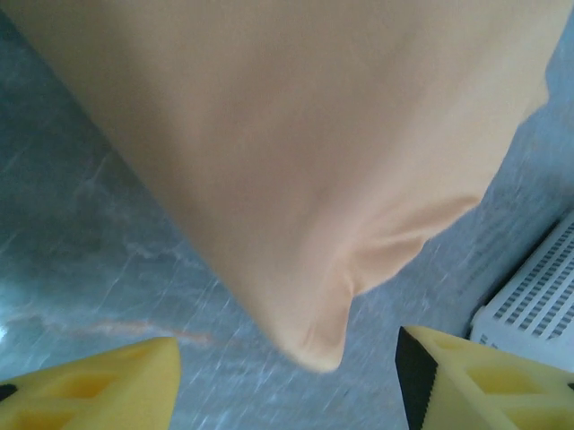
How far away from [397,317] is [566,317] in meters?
0.249

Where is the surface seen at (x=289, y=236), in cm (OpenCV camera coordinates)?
(0.3, 0.8, 13.5)

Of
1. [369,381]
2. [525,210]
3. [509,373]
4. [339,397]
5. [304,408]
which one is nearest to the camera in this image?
[509,373]

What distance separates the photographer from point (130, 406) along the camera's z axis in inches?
2.62

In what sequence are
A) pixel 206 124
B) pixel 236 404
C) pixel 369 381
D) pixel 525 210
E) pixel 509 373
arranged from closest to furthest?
pixel 509 373, pixel 206 124, pixel 236 404, pixel 369 381, pixel 525 210

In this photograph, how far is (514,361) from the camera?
6.7 centimetres

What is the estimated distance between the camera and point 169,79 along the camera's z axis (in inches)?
3.75

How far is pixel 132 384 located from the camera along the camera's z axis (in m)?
0.067

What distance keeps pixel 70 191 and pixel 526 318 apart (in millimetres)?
474

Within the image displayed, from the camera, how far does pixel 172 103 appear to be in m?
0.098

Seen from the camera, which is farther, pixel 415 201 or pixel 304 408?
pixel 304 408

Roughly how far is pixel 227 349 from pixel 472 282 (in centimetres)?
31.1

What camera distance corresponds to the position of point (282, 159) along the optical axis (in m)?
0.121

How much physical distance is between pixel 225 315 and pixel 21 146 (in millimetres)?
99

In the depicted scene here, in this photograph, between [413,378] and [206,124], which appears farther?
[206,124]

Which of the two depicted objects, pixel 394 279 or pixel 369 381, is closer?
pixel 394 279

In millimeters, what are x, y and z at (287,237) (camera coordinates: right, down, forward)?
(2, 8, 134)

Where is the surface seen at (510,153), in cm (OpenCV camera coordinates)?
(18.6, -5.1, 28.6)

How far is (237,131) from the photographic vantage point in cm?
10.9

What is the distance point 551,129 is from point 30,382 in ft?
1.345

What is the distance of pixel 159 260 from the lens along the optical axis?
0.120 meters

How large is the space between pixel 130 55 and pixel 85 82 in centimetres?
1.3

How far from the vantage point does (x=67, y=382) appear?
6.8 centimetres
